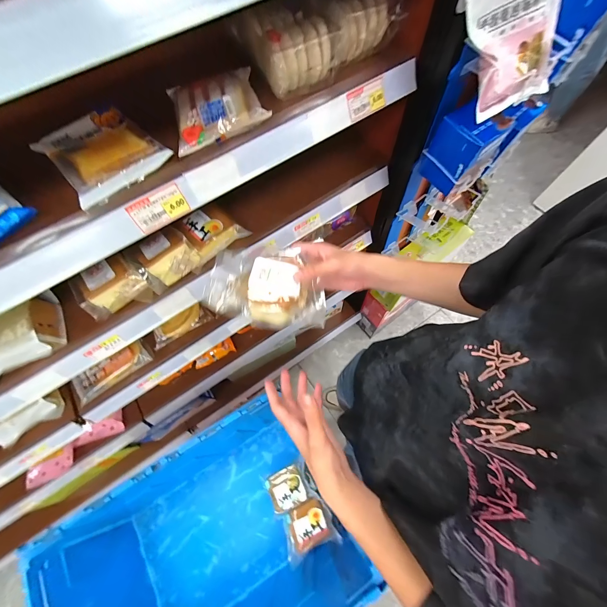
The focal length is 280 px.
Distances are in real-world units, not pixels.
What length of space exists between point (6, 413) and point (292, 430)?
505mm

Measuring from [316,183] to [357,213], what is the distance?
182 mm

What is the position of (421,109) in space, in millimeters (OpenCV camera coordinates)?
(222, -366, 521)

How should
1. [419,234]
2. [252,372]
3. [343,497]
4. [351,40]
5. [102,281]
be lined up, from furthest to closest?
[252,372], [419,234], [102,281], [351,40], [343,497]

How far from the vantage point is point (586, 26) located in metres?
0.351

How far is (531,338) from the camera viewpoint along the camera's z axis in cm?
21.1

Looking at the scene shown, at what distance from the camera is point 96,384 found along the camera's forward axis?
662 mm

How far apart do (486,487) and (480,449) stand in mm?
31

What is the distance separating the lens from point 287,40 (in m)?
0.354

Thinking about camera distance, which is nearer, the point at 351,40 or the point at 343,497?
the point at 343,497

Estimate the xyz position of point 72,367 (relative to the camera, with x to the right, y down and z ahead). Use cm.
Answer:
(-41.0, 11.4, 49.1)

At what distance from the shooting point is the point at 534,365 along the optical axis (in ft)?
0.668

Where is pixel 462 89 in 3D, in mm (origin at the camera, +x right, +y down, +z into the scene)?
(263, -354, 458)

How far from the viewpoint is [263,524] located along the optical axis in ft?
2.562

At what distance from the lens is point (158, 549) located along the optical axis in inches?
30.41

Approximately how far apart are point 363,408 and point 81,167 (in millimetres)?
499

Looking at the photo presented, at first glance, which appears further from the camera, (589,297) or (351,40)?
(351,40)

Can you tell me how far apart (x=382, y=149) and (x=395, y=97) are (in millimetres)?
168

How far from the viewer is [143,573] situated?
0.753 meters

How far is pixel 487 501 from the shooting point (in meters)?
0.218

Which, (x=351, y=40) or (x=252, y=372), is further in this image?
(x=252, y=372)

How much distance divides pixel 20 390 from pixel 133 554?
61.4 centimetres

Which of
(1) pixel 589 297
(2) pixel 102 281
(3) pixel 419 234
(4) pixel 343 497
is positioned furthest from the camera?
(3) pixel 419 234
